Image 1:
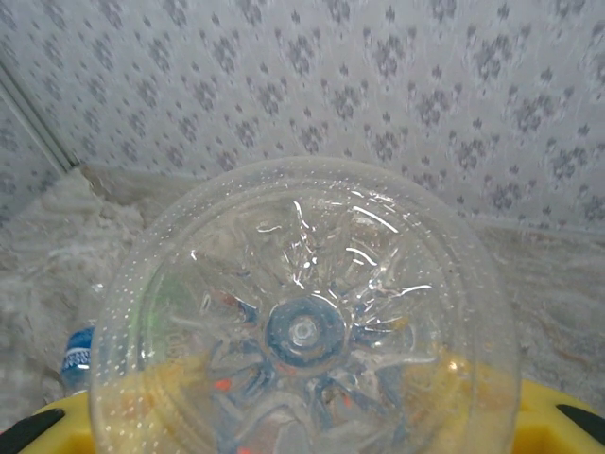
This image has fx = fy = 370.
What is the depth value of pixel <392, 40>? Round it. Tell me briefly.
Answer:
Somewhere near 43 cm.
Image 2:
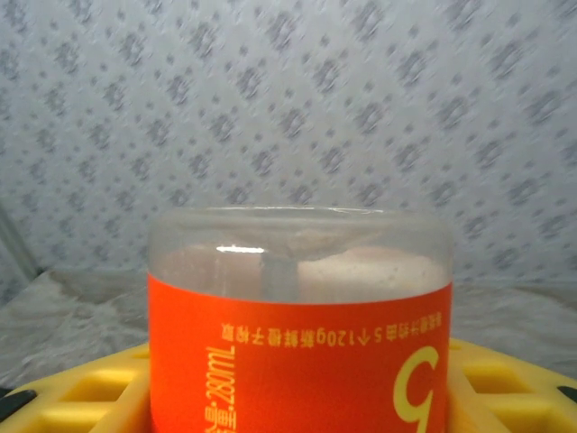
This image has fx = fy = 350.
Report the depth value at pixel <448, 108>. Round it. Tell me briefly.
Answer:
Roughly 50 cm from the viewpoint.
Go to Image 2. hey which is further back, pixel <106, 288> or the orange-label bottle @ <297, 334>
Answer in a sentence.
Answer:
Pixel <106, 288>, it's more distant.
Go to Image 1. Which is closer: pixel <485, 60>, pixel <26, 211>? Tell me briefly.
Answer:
pixel <485, 60>
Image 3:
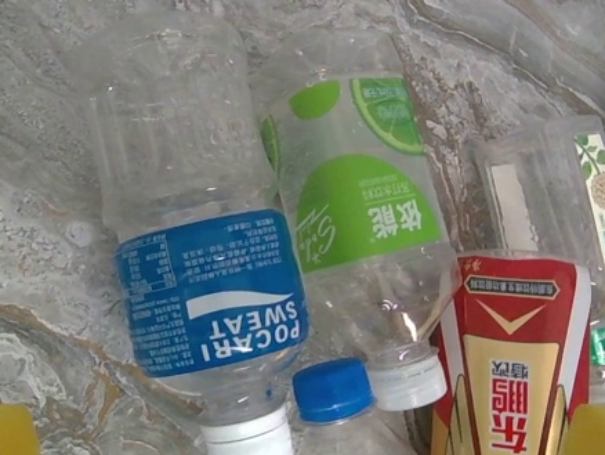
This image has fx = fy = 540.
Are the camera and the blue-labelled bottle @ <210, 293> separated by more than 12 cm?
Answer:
Yes.
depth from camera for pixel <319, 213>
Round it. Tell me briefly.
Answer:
Somewhere near 22 cm.
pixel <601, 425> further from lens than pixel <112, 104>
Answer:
No.
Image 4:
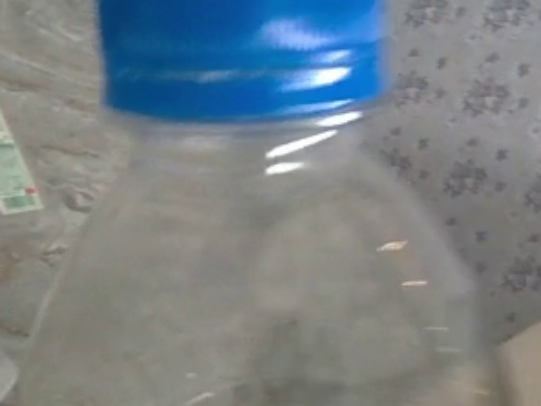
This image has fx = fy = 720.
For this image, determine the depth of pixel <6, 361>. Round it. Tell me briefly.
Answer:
Somewhere near 35 cm.
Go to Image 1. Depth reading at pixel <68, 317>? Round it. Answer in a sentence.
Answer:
It's roughly 52 cm from the lens.
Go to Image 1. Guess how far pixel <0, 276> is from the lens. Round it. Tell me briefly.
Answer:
60 cm or so.
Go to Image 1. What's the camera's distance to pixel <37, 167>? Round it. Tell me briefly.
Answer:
About 79 cm from the camera.
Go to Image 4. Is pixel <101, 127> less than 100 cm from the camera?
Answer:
Yes.
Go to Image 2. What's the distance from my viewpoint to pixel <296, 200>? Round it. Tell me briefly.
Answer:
62 cm or so.
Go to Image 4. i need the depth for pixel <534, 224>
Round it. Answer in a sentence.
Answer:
I'd estimate 70 cm.
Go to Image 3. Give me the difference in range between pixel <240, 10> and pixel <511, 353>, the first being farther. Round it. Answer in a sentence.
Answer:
My estimate is 4 cm.
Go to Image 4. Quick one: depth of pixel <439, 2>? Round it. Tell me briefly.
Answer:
Close to 74 cm.
